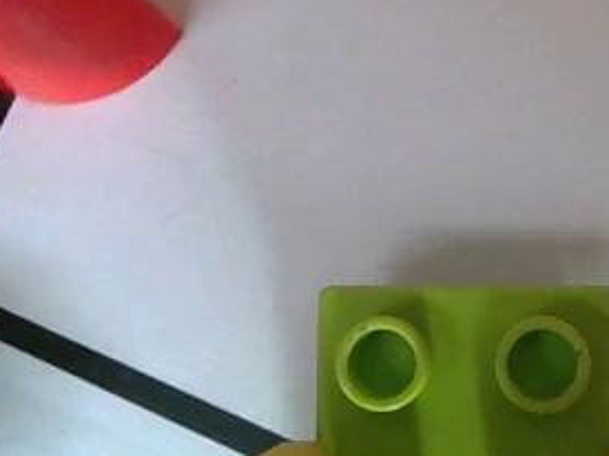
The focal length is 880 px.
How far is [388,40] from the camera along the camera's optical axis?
116mm

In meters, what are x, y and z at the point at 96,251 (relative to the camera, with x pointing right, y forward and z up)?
(-0.027, 0.122, -0.003)

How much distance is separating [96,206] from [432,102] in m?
0.047

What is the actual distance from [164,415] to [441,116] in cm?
5.2

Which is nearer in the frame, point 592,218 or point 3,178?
point 592,218

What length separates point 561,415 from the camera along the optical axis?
0.277 ft

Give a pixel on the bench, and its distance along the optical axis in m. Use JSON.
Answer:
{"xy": [472, 32], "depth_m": 0.113}

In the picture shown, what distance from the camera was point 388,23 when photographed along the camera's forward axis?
116 mm

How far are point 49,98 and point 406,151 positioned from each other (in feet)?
0.159

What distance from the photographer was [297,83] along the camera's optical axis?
118mm

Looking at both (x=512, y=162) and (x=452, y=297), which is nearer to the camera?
(x=452, y=297)

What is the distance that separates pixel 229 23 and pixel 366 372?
0.056 meters

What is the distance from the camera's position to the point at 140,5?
4.45 inches

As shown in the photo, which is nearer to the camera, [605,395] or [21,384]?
[605,395]

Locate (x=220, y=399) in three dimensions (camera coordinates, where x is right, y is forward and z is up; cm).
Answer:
(-1.0, 11.5, -2.1)

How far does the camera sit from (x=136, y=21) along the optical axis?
113 millimetres

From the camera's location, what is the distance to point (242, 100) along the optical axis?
12.0 cm

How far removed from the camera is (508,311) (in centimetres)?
8.7
